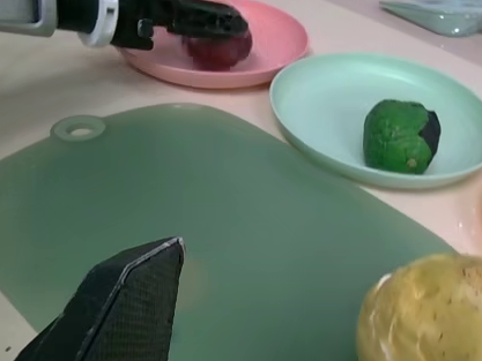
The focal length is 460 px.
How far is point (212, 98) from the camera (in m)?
0.397
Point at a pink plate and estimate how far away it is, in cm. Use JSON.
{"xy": [279, 35], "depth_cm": 49.2}
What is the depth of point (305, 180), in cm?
32.7
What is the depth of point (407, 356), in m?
0.181
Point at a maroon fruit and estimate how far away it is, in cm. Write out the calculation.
Pixel: (213, 54)
Opposite edges: (188, 55), (251, 49)
Size in the image = √((251 - 188)² + (55 - 49)²) = 63 px
True size ≈ 5.7 cm
Depth = focal length × true size / size in the image = 460 × 5.7 / 63 = 41.6 cm
